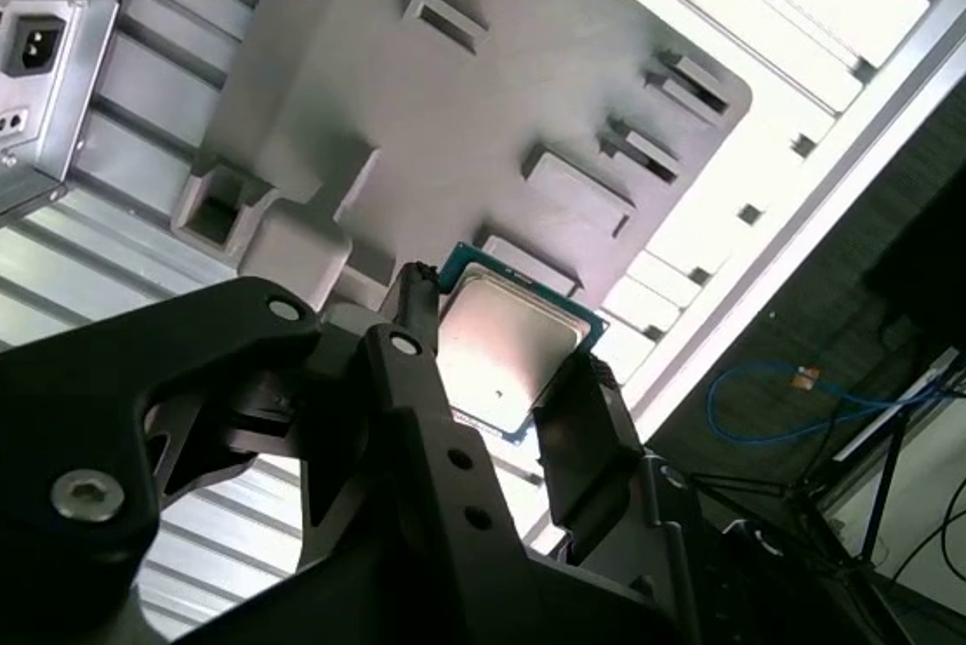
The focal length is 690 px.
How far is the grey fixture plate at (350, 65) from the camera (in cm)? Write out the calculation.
True size ≈ 22.9 cm
Edges: (235, 67), (705, 162)
Apparent size = √((705 − 235)² + (162 − 67)²) = 480 px
Depth = focal length × true size / apparent size = 690 × 22.9 / 480 = 32.9 cm
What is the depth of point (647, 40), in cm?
31.0
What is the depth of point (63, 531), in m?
0.061
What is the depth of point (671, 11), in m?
0.309
